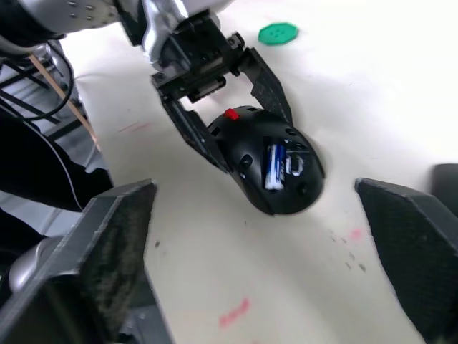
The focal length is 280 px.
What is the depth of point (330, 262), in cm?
17.0
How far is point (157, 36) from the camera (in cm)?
19.9
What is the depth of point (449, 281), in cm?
6.0
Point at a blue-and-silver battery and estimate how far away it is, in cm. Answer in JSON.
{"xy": [275, 150], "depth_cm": 19.1}
